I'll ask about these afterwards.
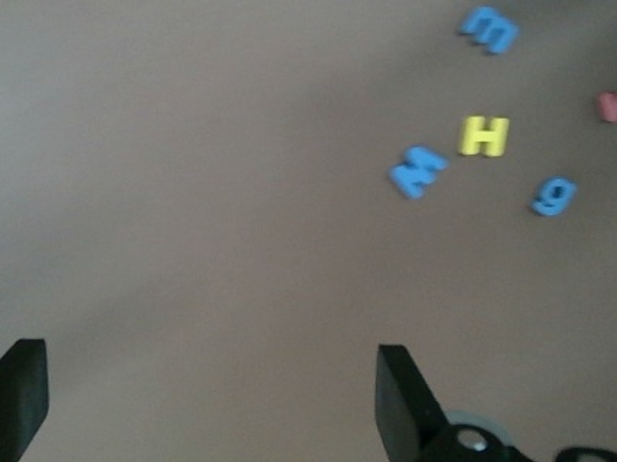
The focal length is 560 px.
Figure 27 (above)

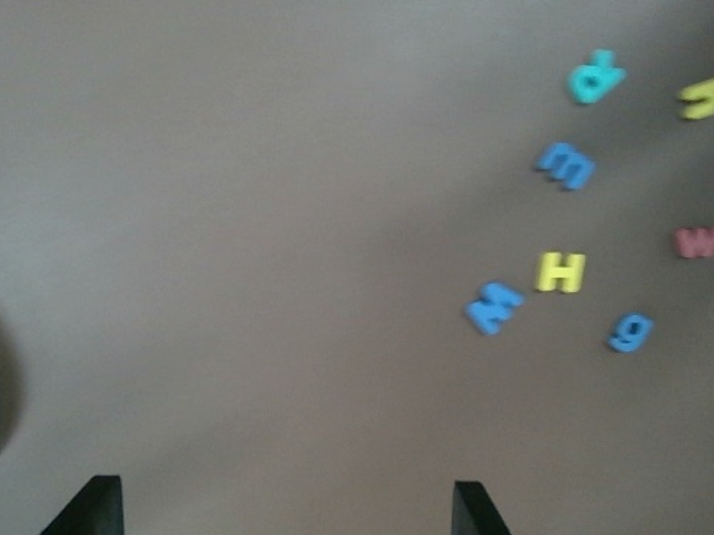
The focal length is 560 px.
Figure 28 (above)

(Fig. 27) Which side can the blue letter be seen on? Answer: right
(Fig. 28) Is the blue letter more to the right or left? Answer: right
